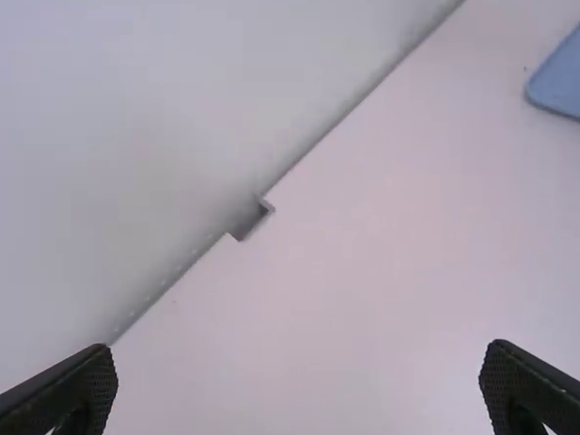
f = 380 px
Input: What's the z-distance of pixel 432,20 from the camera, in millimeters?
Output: 617 millimeters
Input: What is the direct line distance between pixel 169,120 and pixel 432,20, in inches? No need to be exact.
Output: 19 inches
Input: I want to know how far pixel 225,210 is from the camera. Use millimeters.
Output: 520 millimeters
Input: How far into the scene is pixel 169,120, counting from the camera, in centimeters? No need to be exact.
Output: 40 centimeters
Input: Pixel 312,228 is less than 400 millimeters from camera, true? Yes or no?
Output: no
